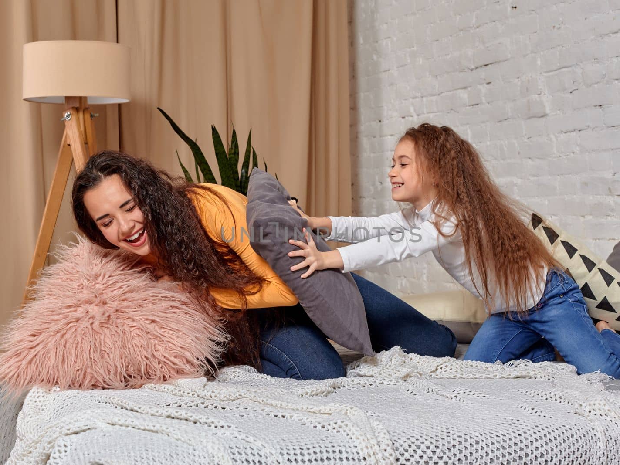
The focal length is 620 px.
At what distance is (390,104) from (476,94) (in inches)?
23.4

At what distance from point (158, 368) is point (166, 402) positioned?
0.19 metres

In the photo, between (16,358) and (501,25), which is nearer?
(16,358)

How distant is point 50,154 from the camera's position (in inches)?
110

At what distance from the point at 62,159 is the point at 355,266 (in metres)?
1.52

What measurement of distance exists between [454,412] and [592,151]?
1693 millimetres

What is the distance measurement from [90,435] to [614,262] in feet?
5.58

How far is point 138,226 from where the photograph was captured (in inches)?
57.9

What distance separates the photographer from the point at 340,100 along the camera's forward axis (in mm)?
3527

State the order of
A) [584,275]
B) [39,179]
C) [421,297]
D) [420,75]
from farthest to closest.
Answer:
[420,75] > [39,179] > [421,297] > [584,275]

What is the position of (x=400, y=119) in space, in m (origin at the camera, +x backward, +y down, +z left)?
(-3.35, -0.61, -0.49)

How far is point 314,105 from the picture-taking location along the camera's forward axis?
3518 mm

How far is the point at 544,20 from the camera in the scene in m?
2.62

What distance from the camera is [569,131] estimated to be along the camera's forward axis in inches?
99.9

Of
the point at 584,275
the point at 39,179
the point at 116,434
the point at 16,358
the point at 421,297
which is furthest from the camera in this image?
the point at 39,179

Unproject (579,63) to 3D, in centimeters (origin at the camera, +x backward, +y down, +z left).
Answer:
(-249, -68, -109)

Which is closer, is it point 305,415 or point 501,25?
point 305,415

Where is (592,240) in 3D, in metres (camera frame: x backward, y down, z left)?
(-2.48, 0.03, -1.14)

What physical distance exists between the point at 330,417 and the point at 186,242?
23.5 inches

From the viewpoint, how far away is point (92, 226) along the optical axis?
1542 millimetres

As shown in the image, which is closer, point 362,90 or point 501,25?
point 501,25

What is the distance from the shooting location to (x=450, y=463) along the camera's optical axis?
3.31 feet

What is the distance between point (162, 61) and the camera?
3.04 m
